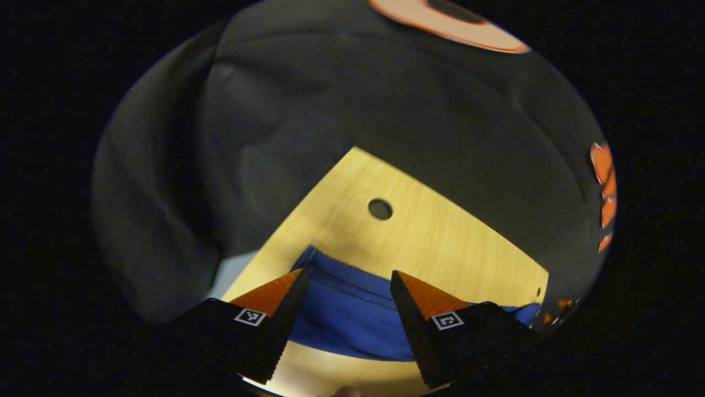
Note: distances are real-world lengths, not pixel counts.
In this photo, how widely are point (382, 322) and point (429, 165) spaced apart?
1.419 feet

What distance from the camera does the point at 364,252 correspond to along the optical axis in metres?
0.342

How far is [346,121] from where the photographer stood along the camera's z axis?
0.408 m

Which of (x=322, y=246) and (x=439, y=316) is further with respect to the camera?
(x=322, y=246)

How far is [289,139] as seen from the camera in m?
0.467

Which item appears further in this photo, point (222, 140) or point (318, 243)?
point (222, 140)

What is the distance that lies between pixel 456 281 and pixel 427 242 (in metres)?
0.146

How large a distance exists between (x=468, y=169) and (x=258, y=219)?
2.863ft

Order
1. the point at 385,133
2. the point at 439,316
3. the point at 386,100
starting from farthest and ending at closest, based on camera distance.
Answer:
1. the point at 385,133
2. the point at 386,100
3. the point at 439,316

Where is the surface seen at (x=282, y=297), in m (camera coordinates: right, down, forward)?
(-0.048, 0.073, 0.097)

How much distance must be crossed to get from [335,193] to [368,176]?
11.8cm

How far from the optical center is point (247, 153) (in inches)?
19.14

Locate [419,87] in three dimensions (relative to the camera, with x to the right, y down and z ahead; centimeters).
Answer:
(12.8, -24.7, 24.9)

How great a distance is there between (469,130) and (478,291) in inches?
18.44

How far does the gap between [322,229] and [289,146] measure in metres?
0.317

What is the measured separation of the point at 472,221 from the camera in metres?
0.482

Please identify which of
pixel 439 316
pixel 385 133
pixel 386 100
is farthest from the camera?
pixel 385 133

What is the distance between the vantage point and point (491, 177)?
1.118ft

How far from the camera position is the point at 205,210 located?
52.6cm

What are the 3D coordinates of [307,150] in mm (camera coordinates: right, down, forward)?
(-135, -177, 503)

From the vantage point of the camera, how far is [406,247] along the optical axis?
14.61 inches

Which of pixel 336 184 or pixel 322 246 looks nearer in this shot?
pixel 322 246

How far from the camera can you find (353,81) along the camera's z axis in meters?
0.291
